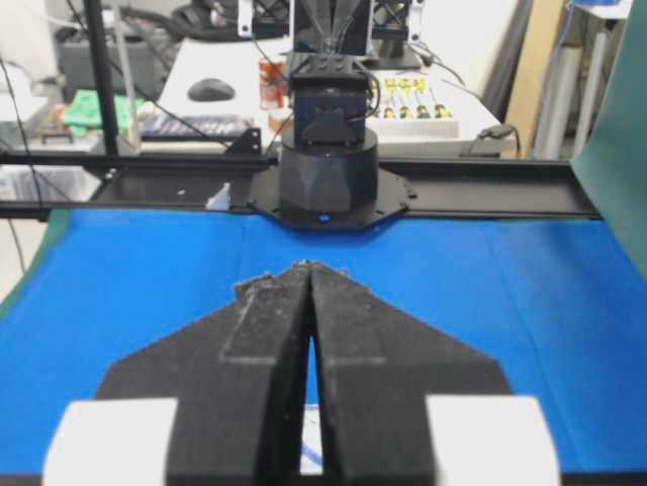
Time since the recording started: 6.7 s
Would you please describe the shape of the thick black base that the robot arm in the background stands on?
It is round, like a short cylinder.

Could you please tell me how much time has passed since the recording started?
6.7 seconds

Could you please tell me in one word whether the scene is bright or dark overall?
Bright

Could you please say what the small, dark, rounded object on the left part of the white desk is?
A computer mouse

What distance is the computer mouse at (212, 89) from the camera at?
1.282m.

